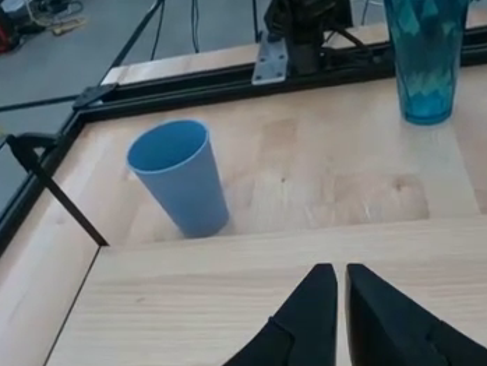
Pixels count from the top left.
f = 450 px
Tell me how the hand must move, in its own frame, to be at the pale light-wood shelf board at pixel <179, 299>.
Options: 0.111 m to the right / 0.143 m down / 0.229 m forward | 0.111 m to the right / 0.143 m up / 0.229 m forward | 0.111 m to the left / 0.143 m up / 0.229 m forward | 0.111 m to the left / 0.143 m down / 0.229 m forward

0.111 m to the left / 0.143 m down / 0.229 m forward

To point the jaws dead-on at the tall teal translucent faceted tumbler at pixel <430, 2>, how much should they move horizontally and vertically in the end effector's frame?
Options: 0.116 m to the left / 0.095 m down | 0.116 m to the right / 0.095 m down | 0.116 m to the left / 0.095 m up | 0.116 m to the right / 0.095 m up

0.116 m to the right / 0.095 m up

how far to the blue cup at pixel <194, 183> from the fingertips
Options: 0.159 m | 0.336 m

0.336 m

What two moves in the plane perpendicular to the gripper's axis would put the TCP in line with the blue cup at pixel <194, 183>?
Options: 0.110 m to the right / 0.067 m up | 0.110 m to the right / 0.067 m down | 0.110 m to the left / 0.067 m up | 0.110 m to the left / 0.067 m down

0.110 m to the left / 0.067 m down

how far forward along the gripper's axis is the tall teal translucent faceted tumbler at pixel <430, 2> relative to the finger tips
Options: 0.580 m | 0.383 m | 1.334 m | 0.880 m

0.383 m

